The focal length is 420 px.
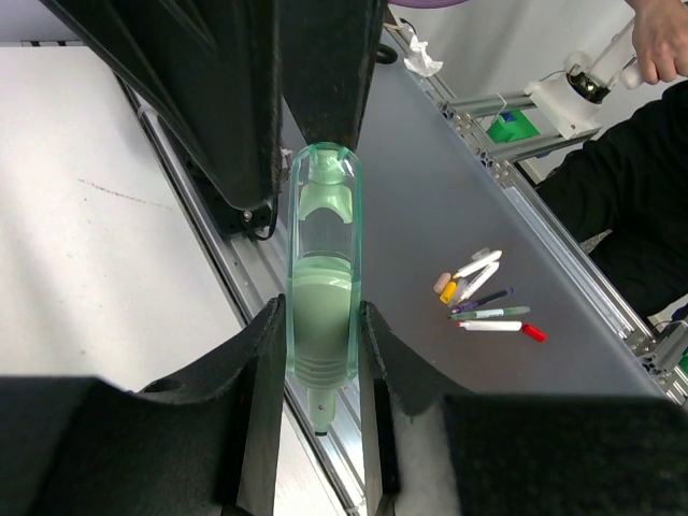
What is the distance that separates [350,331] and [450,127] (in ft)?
2.329

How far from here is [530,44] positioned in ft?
5.197

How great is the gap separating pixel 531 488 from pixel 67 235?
1.579 feet

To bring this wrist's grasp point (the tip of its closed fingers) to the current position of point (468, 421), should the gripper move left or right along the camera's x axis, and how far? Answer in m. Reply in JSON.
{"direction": "right", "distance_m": 0.016}

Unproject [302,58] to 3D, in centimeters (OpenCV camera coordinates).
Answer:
(-1.1, -5.8, 11.9)

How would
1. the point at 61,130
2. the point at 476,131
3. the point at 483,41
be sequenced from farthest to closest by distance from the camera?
the point at 483,41
the point at 476,131
the point at 61,130

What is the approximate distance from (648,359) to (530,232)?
25.9 cm

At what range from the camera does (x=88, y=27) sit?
87mm

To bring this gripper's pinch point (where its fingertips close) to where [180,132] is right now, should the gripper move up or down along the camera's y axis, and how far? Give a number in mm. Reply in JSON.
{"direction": "up", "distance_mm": 47}

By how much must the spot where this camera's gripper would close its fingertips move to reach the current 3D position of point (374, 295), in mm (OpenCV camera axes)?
(45, 24, 365)

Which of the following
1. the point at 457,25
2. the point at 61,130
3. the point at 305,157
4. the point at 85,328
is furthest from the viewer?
the point at 457,25

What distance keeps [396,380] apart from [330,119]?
0.261 feet

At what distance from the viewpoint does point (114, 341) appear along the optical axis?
0.382m

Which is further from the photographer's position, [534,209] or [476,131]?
[476,131]

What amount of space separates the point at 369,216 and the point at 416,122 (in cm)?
25.7

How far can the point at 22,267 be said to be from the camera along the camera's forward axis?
384 millimetres

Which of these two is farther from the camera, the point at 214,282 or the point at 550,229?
the point at 550,229

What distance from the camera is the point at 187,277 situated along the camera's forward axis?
0.439 m

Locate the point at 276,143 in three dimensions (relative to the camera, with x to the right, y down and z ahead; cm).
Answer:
(-1.4, -2.6, 9.2)

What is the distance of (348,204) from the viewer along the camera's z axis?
12.6 centimetres

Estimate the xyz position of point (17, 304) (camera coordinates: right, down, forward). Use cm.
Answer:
(-28.7, 3.9, 36.7)

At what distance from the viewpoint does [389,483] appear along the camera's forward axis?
63mm

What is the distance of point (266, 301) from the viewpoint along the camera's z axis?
45.6 cm

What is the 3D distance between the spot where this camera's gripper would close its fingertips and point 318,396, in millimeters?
32

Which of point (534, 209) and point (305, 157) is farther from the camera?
point (534, 209)

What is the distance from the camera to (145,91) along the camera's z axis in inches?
3.66

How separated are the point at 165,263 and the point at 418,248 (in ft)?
1.063
